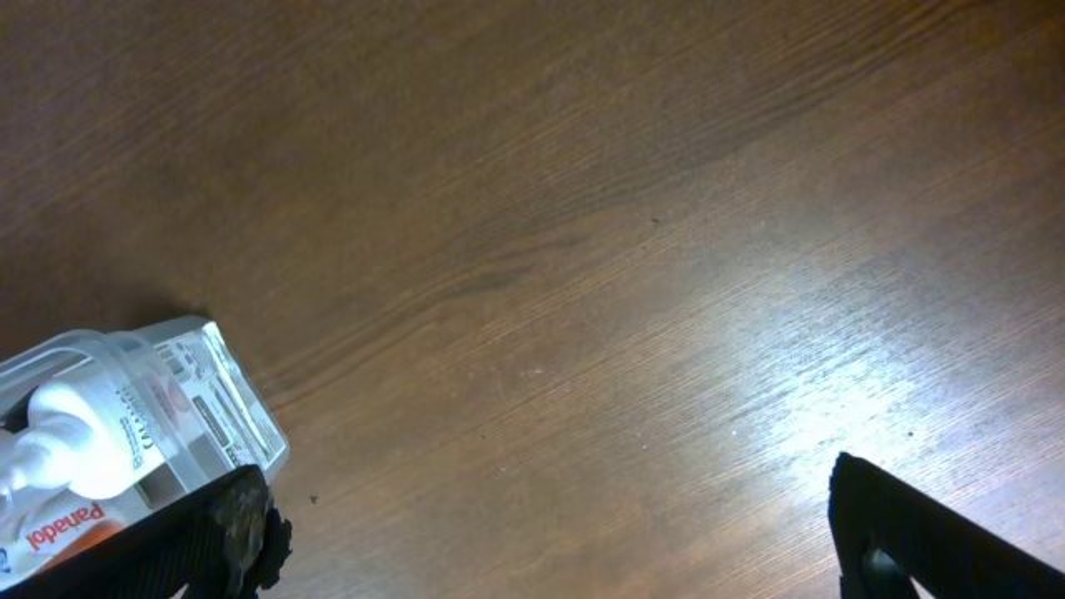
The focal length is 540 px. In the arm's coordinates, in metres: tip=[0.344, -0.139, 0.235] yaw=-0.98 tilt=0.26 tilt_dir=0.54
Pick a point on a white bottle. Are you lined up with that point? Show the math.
White bottle: at (84, 450)
Spot straight below the gripper: (524, 289)
Error right in the picture ≈ -0.200 m
Error up in the picture ≈ -0.060 m
Picture right, in the arm's axes = (cos(yaw), sin(yaw)) = (cos(-0.98), sin(-0.98)) = (0.557, -0.830)
Picture up, in the arm's axes = (-sin(yaw), cos(yaw)) = (0.830, 0.557)
Move = error right × picture right + error up × picture up = -0.200 × (0.557, -0.830) + (-0.060) × (0.830, 0.557) = (-0.161, 0.133) m
Goal = tip + move = (0.344, -0.139) + (-0.161, 0.133) = (0.183, -0.006) m
Distance to move = √((-0.161)² + 0.133²) = 0.209 m
Lined up (within 0.02 m)? 0.209 ≥ 0.02, so no
